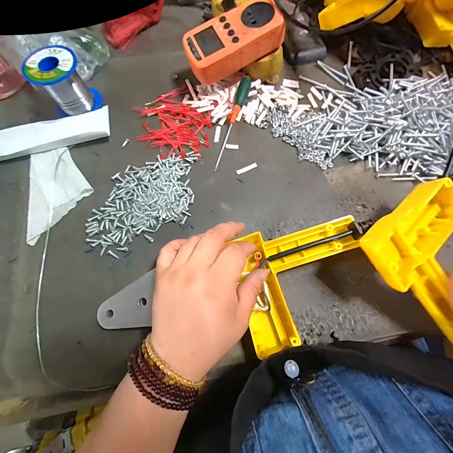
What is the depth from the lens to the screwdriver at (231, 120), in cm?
31.3
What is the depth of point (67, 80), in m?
0.284
